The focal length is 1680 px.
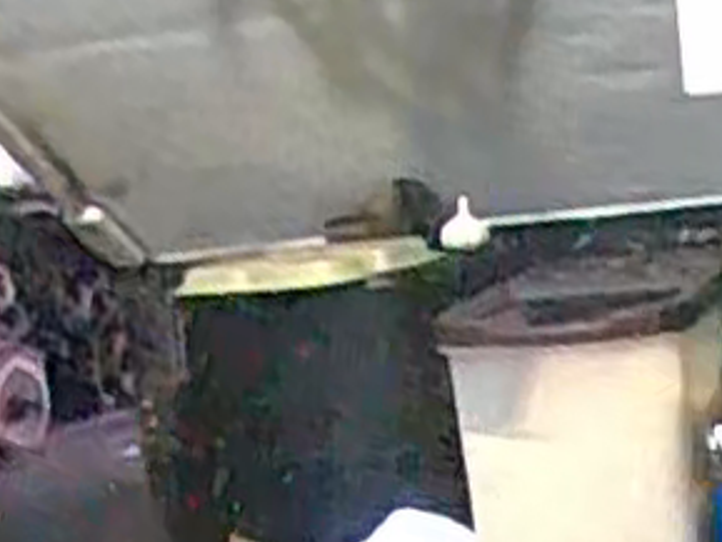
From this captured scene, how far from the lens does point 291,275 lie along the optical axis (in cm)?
156.5

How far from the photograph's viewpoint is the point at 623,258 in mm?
1675

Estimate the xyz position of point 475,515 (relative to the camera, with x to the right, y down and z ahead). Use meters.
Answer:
(0.096, 0.206, 1.401)

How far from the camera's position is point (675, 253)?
1652mm

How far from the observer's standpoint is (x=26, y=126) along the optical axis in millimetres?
1878

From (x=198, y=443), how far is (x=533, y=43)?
1.609 feet

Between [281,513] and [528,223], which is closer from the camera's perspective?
[281,513]

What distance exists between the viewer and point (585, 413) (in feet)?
4.456

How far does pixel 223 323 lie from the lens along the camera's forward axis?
1.575m

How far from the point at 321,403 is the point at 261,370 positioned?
7.0cm

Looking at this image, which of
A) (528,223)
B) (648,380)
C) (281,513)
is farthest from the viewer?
(528,223)

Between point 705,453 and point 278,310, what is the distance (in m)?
0.439

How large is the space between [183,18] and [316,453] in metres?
0.402

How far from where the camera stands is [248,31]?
1.566 meters

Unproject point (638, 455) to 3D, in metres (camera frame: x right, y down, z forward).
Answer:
(0.225, 0.150, 1.348)

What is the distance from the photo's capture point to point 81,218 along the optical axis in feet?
6.114

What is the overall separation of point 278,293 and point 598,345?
34.6cm

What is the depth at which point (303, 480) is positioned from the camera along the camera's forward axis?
1537 millimetres

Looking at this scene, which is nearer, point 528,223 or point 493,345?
point 493,345

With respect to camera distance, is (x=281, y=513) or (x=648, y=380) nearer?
(x=648, y=380)

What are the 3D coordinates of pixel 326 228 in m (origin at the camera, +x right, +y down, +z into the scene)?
(-0.036, -0.044, 1.748)

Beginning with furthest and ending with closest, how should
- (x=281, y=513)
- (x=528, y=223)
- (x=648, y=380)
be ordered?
1. (x=528, y=223)
2. (x=281, y=513)
3. (x=648, y=380)

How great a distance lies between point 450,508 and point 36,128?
0.711m
